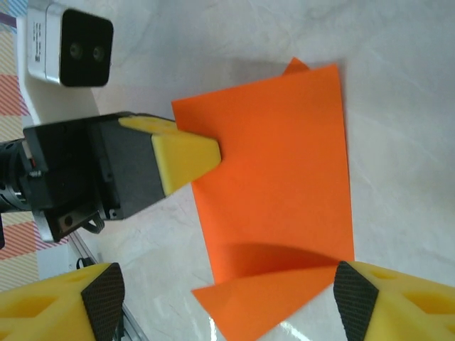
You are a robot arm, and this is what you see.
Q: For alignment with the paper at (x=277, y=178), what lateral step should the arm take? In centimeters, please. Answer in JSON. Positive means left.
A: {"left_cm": -2.8}
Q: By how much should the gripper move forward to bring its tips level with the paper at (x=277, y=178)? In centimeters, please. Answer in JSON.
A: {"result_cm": 7.0}
